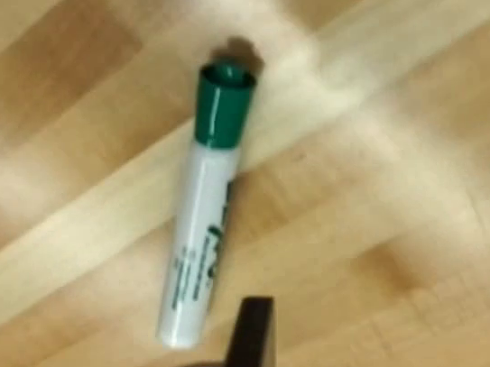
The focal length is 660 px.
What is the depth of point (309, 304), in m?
0.262
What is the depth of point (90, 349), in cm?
28.4
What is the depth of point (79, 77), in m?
0.213
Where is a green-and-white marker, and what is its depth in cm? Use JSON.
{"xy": [225, 77], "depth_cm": 20.4}
